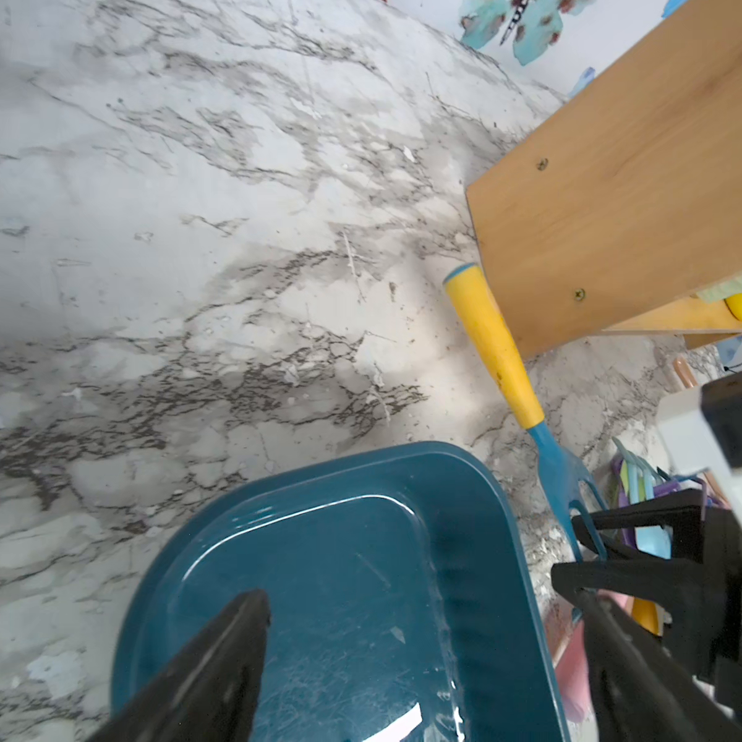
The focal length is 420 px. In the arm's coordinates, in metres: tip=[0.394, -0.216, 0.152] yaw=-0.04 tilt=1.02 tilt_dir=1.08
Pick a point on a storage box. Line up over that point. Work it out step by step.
Storage box: at (336, 579)
Spot straight below the gripper: (259, 592)
Error right in the image ≈ 0.037 m
Error up in the image ≈ 0.005 m
Image right, in the arm's axes = (cos(yaw), sin(yaw)) = (cos(-0.04), sin(-0.04)) = (0.999, -0.040)
Image up, in the arm's axes = (-sin(yaw), cos(yaw)) = (0.040, 0.999)
Move = error right · image right + error up · image up = 0.037 · (0.999, -0.040) + 0.005 · (0.040, 0.999) = (0.037, 0.004) m
New position = tip + move = (0.394, -0.216) + (0.037, 0.004) = (0.431, -0.212) m
Length of the move = √(0.037² + 0.004²) = 0.037 m
Lined up before moving (within 0.02 m)? 0.037 ≥ 0.02, so no
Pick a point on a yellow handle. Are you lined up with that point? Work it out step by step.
Yellow handle: at (497, 347)
Spot straight below the gripper: (259, 592)
Error right in the image ≈ 0.105 m
Error up in the image ≈ 0.124 m
Image right, in the arm's axes = (cos(yaw), sin(yaw)) = (cos(-0.04), sin(-0.04)) = (0.999, -0.040)
Image up, in the arm's axes = (-sin(yaw), cos(yaw)) = (0.040, 0.999)
Move = error right · image right + error up · image up = 0.105 · (0.999, -0.040) + 0.124 · (0.040, 0.999) = (0.110, 0.120) m
New position = tip + move = (0.394, -0.216) + (0.110, 0.120) = (0.504, -0.096) m
Length of the move = √(0.110² + 0.120²) = 0.163 m
Lined up (within 0.02 m)? 0.163 ≥ 0.02, so no
